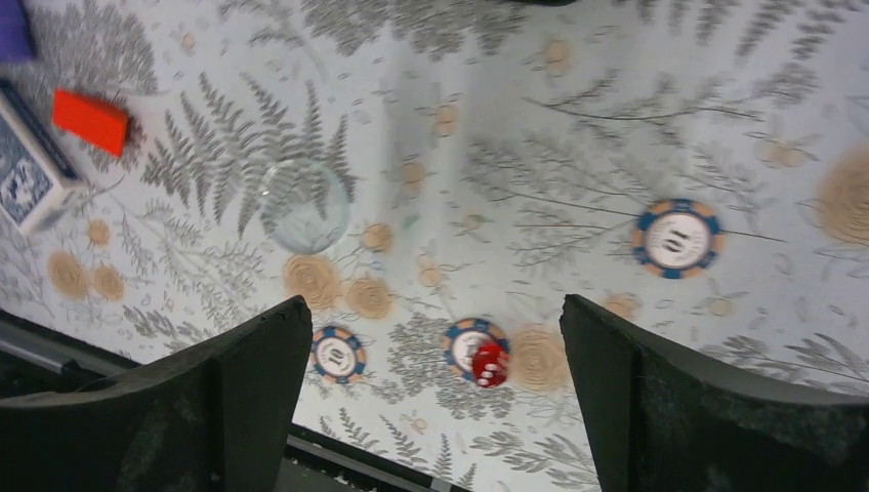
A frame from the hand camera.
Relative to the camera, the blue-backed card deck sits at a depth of 30 centimeters.
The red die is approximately 2 centimeters in width.
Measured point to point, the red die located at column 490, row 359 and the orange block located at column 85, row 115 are 29 centimeters apart.
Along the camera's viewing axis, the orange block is 27 centimeters out.
